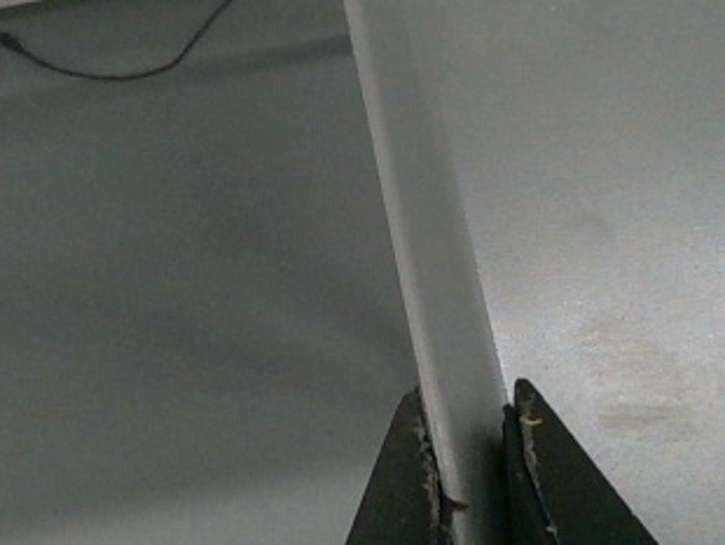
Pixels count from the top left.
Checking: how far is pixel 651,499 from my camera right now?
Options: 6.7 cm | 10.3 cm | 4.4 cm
10.3 cm

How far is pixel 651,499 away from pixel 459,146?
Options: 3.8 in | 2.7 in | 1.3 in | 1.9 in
1.9 in

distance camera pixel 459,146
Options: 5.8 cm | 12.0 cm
12.0 cm

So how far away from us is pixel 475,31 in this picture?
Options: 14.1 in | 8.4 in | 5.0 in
5.0 in

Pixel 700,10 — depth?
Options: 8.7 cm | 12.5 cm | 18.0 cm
12.5 cm

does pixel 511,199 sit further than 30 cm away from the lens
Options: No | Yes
No

